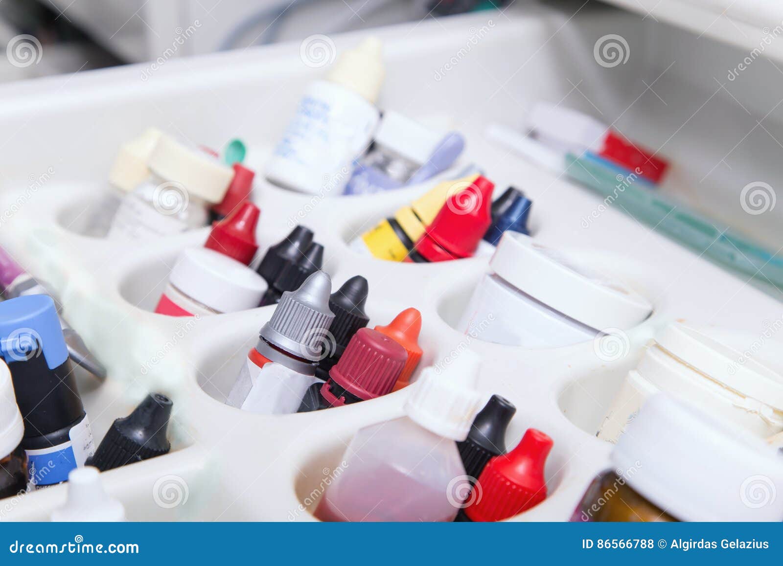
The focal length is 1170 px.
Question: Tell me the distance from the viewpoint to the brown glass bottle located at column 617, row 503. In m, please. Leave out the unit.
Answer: 0.267

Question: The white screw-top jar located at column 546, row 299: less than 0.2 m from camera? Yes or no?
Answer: No.

